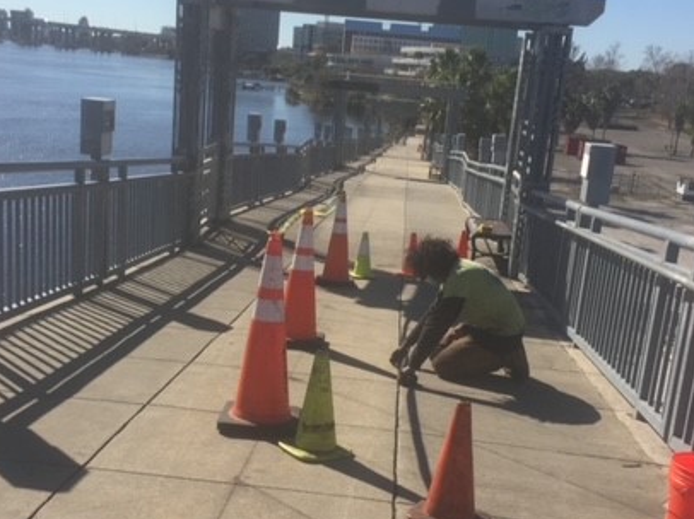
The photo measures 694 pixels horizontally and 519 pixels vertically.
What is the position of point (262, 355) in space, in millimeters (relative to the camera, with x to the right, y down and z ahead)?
(-482, 550, 5173)

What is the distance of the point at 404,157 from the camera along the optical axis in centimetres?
6034

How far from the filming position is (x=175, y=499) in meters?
4.15

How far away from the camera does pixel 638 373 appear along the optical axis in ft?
20.2

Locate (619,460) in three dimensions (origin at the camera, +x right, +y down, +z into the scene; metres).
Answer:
(1.57, 1.16, 5.28)

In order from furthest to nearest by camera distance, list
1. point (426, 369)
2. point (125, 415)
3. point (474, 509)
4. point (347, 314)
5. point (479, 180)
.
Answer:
point (479, 180) > point (347, 314) > point (426, 369) > point (125, 415) > point (474, 509)

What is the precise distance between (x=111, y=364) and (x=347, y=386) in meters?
1.65

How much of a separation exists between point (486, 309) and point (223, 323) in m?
2.52

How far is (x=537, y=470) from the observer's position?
16.4 feet

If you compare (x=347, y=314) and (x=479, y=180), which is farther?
(x=479, y=180)

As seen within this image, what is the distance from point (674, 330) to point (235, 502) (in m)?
3.02

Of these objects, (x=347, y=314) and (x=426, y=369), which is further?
(x=347, y=314)

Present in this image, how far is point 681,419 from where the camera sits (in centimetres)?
523

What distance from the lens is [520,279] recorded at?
1152cm

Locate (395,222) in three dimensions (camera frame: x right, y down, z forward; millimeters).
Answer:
(934, -702, 17643)

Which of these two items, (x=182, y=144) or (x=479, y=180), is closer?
(x=182, y=144)

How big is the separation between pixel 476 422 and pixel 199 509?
226 cm

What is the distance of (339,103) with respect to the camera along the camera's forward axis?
135 feet

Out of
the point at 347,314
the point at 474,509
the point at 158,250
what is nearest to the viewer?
the point at 474,509

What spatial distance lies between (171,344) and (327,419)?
8.27 ft

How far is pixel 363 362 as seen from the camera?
22.7 ft

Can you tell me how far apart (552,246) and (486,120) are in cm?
4562

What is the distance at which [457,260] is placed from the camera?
6434mm
